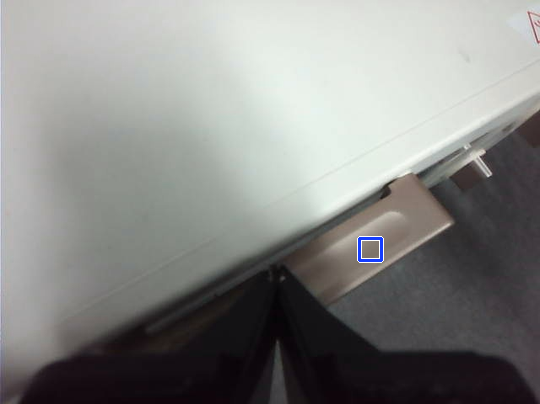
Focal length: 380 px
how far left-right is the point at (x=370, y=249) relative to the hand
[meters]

right: 0.035

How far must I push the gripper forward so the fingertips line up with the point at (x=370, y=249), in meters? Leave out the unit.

0.024

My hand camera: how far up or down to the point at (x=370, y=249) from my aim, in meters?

up: 0.004

